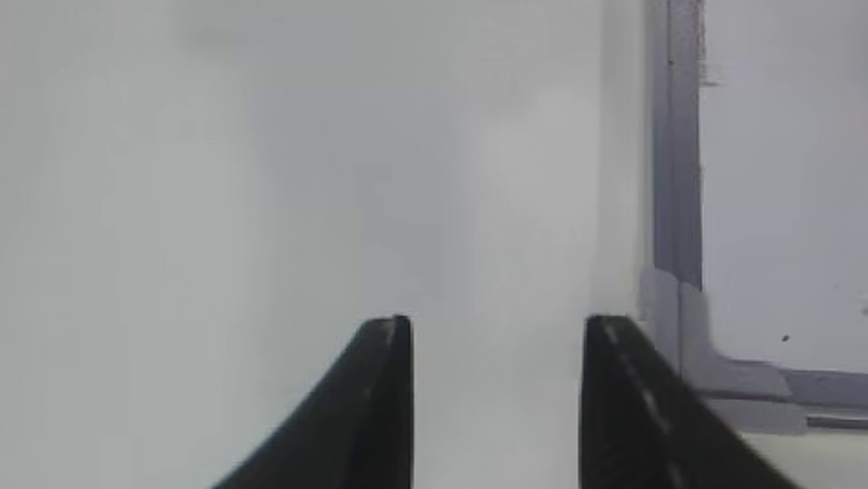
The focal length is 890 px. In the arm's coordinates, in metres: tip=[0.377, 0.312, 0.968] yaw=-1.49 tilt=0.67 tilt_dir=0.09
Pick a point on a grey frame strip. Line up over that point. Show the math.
Grey frame strip: at (754, 395)
Spot straight below the gripper: (492, 419)
Gap right in the image ≈ 0.081 m
Gap up in the image ≈ 0.008 m
Image right, in the arm's axes = (cos(yaw), sin(yaw)) = (cos(-1.49), sin(-1.49)) = (0.081, -0.997)
Image up, in the arm's axes = (-sin(yaw), cos(yaw)) = (0.997, 0.081)
Move = gap right · image right + gap up · image up = 0.081 · (0.081, -0.997) + 0.008 · (0.997, 0.081) = (0.015, -0.080) m
Target = tip + move = (0.377, 0.312) + (0.015, -0.080) = (0.392, 0.232) m
Distance to move = √(0.015² + (-0.080)²) = 0.081 m
Lined up to begin with (within 0.02 m)? 0.081 ≥ 0.02, so no
